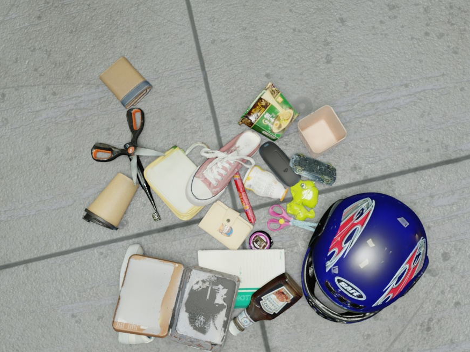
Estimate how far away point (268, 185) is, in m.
1.170
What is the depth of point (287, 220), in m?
1.188
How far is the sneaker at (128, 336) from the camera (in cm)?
119.0
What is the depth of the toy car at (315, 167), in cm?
119.7
